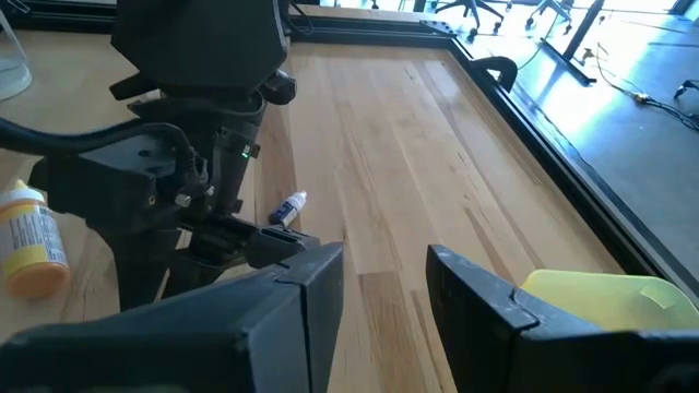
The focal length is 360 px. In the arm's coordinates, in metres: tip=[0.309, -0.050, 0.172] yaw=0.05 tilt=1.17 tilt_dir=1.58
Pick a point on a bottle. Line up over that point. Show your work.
Bottle: at (33, 255)
Spot straight below the gripper: below the picture
Offset right in the picture ≈ -0.232 m
Offset up in the picture ≈ 0.088 m
Picture right, in the arm's axes = (cos(yaw), sin(yaw)) = (cos(0.05), sin(0.05)) = (0.999, 0.050)
Picture up, in the arm's axes = (-sin(yaw), cos(yaw)) = (-0.050, 0.999)
Move = offset right × picture right + offset up × picture up = -0.232 × (0.999, 0.050) + 0.088 × (-0.050, 0.999) = (-0.236, 0.076) m
New position = tip + move = (0.309, -0.050) + (-0.236, 0.076) = (0.073, 0.026) m
Length of the move = √((-0.236)² + 0.076²) = 0.248 m
Lined up to begin with (within 0.02 m)? 0.248 ≥ 0.02, so no
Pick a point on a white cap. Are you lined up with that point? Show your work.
White cap: at (20, 194)
Spot straight below the gripper: below the picture
Offset right in the picture ≈ -0.278 m
Offset up in the picture ≈ 0.145 m
Picture right, in the arm's axes = (cos(yaw), sin(yaw)) = (cos(0.05), sin(0.05)) = (0.999, 0.050)
Picture up, in the arm's axes = (-sin(yaw), cos(yaw)) = (-0.050, 0.999)
Move = offset right × picture right + offset up × picture up = -0.278 × (0.999, 0.050) + 0.145 × (-0.050, 0.999) = (-0.285, 0.131) m
New position = tip + move = (0.309, -0.050) + (-0.285, 0.131) = (0.024, 0.081) m
Length of the move = √((-0.285)² + 0.131²) = 0.314 m
Lined up (within 0.02 m)? 0.314 ≥ 0.02, so no
